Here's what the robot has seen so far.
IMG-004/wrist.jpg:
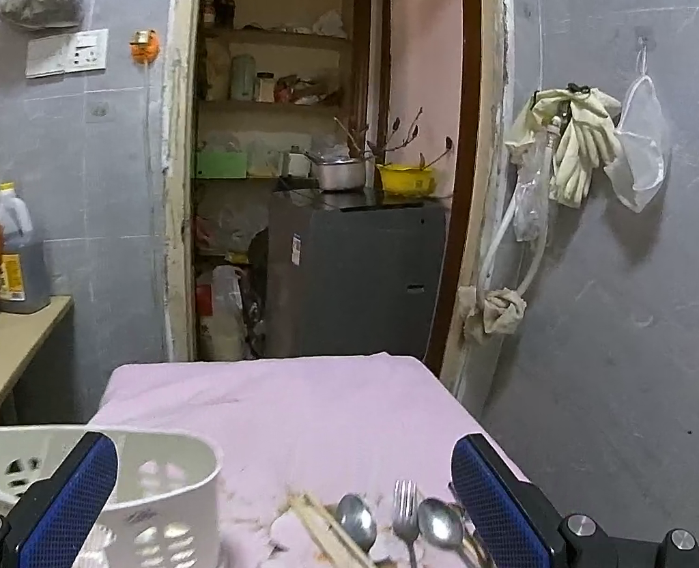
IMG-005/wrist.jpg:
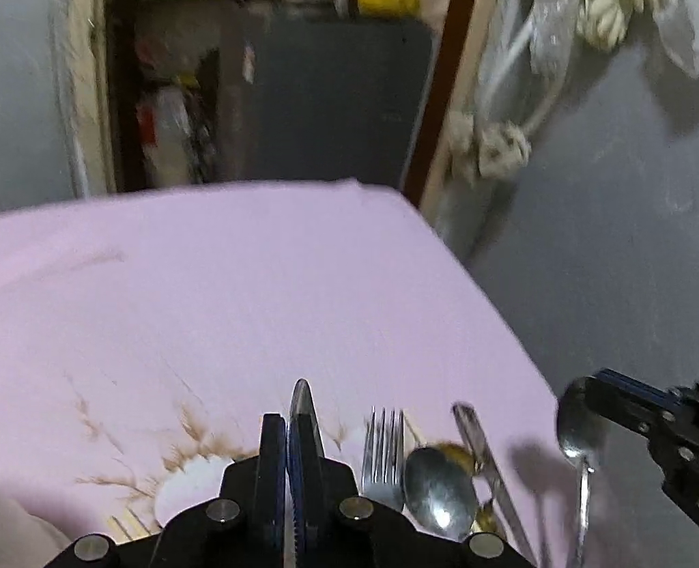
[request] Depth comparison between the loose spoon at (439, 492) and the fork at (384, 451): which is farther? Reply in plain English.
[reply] It would be the fork.
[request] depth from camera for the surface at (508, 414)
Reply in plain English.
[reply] Roughly 281 mm from the viewpoint.
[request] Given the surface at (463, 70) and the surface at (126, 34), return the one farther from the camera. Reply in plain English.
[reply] The surface at (126, 34), by depth.
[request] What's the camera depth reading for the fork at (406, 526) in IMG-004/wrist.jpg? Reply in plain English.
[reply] 342 mm, roughly.
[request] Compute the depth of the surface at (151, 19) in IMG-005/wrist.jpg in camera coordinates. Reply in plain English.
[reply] 1379 mm, roughly.
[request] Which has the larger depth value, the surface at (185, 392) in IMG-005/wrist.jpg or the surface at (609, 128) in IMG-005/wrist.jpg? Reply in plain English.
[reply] The more distant is the surface at (609, 128) in IMG-005/wrist.jpg.
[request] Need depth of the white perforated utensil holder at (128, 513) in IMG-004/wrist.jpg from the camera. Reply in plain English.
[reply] It's roughly 184 mm from the lens.
